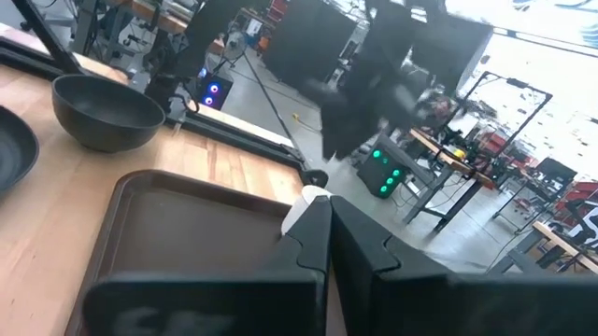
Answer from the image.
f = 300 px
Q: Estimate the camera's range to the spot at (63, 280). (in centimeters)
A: 28.4 cm
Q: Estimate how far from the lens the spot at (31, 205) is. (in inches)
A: 13.0 in
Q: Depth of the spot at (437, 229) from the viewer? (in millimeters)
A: 4192 mm
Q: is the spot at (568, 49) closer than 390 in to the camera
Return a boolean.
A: true
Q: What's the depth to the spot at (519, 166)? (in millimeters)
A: 4483 mm
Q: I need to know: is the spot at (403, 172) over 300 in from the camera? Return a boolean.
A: false
